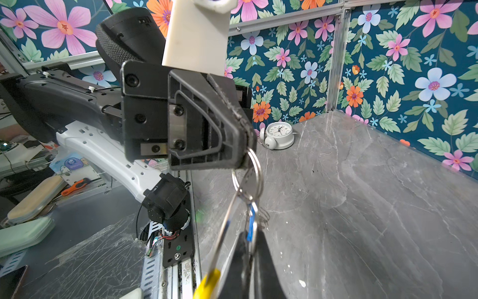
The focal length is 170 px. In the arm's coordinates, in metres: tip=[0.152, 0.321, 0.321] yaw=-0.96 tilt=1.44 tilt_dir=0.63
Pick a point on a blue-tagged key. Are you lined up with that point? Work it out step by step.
Blue-tagged key: at (250, 223)
Spot straight below the gripper: (248, 240)
Error right in the image ≈ 0.004 m
Error up in the image ≈ -0.003 m
Image right, in the arm's axes = (cos(yaw), sin(yaw)) = (cos(-0.96), sin(-0.96)) = (0.574, -0.819)
Image up, in the arm's axes = (-sin(yaw), cos(yaw)) = (0.819, 0.574)
Move = error right · image right + error up · image up = 0.004 · (0.574, -0.819) + (-0.003) · (0.819, 0.574) = (0.000, -0.005) m
Target = tip + move = (0.152, 0.321) + (0.000, -0.005) = (0.152, 0.316) m
Length of the move = √(0.000² + (-0.005)²) = 0.005 m
Lined up (within 0.02 m)? 0.005 < 0.02, so yes
